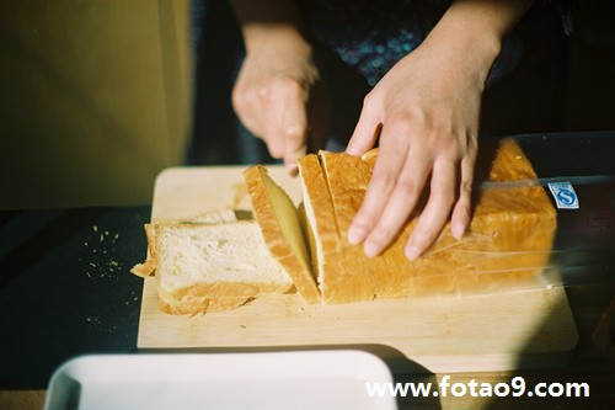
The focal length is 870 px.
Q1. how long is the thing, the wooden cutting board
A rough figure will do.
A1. 32 centimeters.

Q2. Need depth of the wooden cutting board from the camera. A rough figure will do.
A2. 65 centimeters.

